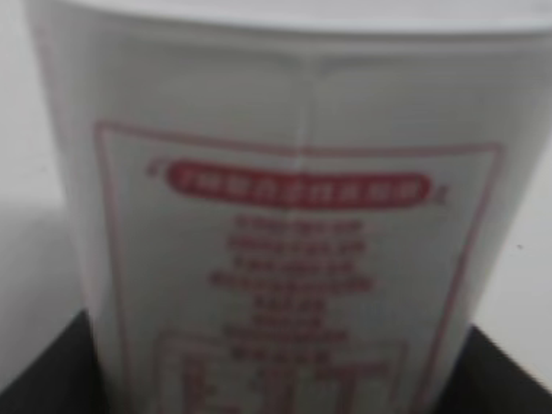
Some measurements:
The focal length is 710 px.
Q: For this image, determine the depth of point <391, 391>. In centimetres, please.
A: Around 9.3 centimetres.
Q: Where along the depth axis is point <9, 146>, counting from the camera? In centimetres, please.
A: Depth: 15.3 centimetres.
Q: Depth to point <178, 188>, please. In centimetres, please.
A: I'd estimate 7.3 centimetres.
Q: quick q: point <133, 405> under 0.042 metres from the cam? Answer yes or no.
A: No
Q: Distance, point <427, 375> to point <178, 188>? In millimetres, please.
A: Around 43 millimetres, point to point.
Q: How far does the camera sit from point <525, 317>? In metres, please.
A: I'd say 0.147 metres.
